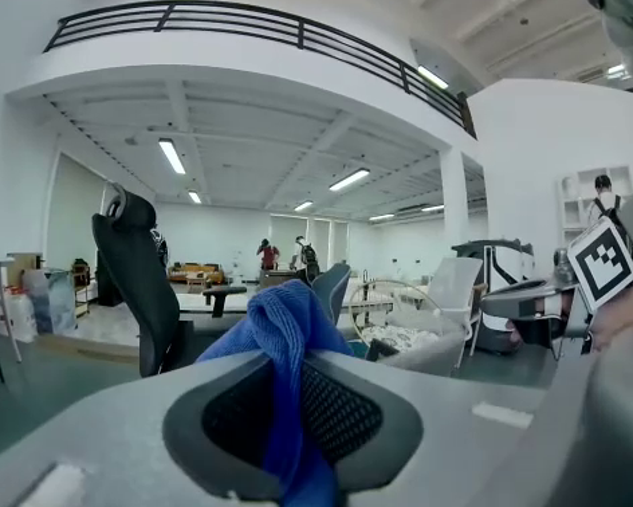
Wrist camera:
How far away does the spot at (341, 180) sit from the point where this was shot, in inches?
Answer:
147.9 inches.
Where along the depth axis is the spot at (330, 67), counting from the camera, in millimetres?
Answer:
1577 millimetres.
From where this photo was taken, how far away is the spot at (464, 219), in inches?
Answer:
95.8 inches.
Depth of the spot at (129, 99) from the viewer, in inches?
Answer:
54.3 inches.
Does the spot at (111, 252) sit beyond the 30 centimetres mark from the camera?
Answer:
Yes.
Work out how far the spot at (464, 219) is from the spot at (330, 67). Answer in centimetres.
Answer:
238.3 centimetres.
